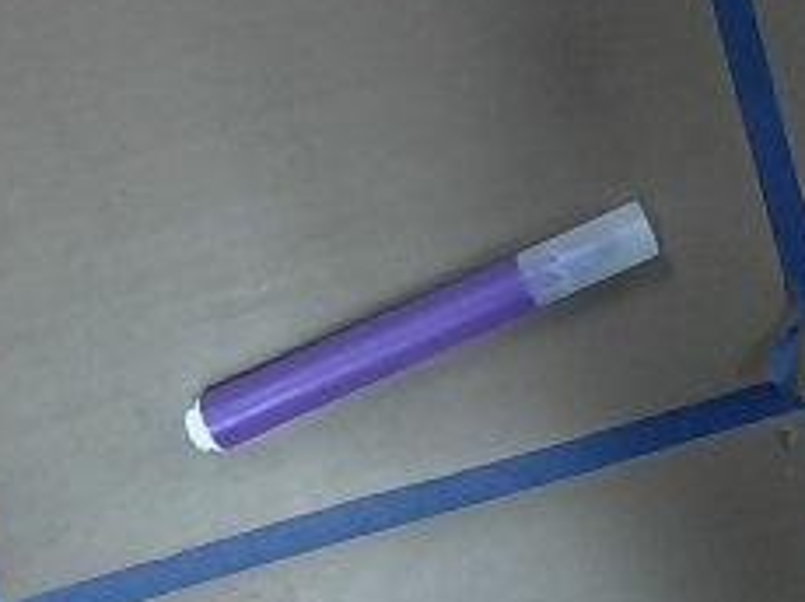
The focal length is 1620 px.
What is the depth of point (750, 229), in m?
0.43
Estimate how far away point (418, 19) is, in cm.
41.9
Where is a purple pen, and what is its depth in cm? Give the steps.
Position in the image: (257, 400)
Edges: (187, 433), (650, 225)
Size in the image = sqrt((650 - 187)^2 + (433 - 225)^2) = 508 px
Physical size: about 13.3 cm
Depth = focal length * physical size / size in the image = 1620 * 13.3 / 508 = 42.4 cm
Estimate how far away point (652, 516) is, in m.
0.44
